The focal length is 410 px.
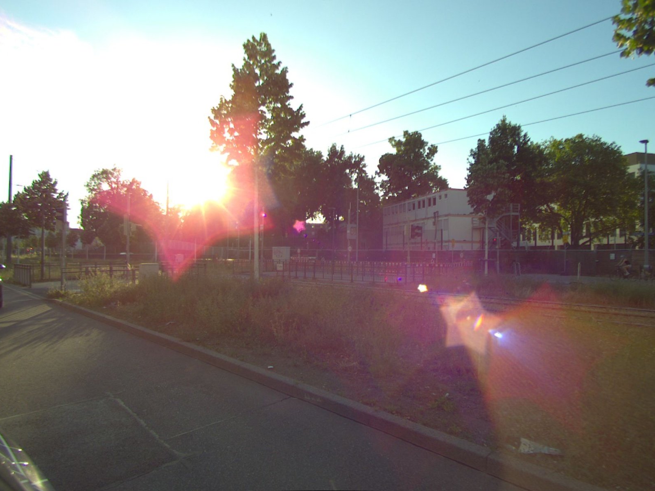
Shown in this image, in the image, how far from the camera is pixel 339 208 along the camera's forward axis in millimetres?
51621

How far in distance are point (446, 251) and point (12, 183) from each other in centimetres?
4201

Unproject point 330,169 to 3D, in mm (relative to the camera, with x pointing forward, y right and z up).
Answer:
(55058, 522, 9978)

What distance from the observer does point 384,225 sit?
6017cm

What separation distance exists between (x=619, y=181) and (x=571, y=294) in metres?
51.0

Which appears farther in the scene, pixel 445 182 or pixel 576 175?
pixel 445 182

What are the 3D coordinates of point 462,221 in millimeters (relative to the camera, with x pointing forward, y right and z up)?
(44552, 14786, 2531)

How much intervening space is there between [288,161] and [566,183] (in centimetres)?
5445

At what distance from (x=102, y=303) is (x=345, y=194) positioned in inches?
1705

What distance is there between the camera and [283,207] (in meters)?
76.4

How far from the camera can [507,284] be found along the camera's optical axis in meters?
16.2

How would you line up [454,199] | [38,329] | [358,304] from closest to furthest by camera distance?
1. [358,304]
2. [38,329]
3. [454,199]

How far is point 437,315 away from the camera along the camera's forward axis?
8.90 m

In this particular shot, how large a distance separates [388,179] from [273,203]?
22.0 meters

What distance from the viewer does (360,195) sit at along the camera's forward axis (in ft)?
174

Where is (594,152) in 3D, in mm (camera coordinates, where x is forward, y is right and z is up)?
(54891, 36038, 12173)

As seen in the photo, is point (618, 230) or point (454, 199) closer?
point (454, 199)

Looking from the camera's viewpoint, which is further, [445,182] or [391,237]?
[445,182]

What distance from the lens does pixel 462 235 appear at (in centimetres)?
4453

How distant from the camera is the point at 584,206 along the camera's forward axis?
190 ft

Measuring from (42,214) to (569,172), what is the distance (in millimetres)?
60440

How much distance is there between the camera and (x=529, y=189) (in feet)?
166

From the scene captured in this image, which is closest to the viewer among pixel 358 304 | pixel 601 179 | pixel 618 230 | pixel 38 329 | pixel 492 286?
pixel 358 304
